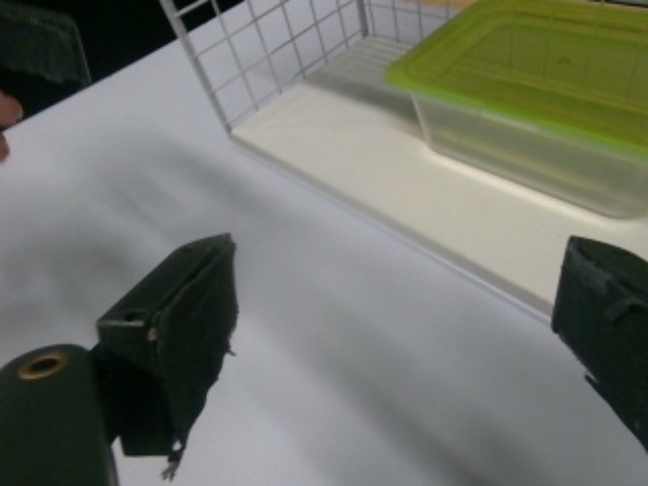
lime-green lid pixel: (580, 92)
